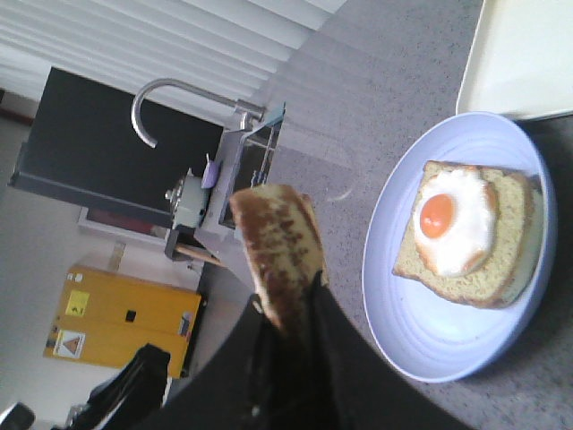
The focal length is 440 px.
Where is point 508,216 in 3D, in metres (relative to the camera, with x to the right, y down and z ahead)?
(0.153, 0.008, 0.302)

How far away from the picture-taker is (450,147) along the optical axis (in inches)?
15.84

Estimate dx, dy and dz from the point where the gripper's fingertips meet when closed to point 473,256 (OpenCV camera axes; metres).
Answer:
(0.131, 0.005, 0.197)

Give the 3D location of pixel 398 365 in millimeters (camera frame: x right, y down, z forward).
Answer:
(96, 134, 369)

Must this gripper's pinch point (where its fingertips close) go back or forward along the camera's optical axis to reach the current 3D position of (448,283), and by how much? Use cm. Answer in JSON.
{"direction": "forward", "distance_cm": 22.4}

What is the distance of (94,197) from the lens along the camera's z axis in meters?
2.135

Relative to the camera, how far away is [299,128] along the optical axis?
36.93 inches

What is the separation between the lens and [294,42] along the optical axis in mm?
1161

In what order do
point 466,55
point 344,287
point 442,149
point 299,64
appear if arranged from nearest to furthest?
point 442,149 → point 466,55 → point 344,287 → point 299,64

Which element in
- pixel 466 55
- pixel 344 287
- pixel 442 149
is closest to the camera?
pixel 442 149

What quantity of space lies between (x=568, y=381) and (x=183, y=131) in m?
2.096

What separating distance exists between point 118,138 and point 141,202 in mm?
325

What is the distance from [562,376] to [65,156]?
2.194 meters

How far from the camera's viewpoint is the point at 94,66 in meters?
1.826

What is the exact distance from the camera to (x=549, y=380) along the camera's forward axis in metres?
0.272

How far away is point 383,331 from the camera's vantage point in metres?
0.411

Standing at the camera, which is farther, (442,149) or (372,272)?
(372,272)

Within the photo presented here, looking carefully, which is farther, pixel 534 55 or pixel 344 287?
pixel 344 287

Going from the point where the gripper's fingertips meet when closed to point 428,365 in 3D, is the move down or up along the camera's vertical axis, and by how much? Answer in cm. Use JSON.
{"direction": "down", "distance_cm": 9.6}

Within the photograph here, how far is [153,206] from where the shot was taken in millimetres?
2194

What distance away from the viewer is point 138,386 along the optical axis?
1.129 feet

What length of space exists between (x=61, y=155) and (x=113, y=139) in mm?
243

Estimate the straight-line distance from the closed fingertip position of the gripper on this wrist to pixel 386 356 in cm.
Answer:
30.3

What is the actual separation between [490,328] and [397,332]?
100 mm

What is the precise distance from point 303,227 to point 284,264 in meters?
0.011

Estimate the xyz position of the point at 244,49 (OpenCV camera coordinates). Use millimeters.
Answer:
(-114, -454, 1299)

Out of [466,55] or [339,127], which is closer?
[466,55]
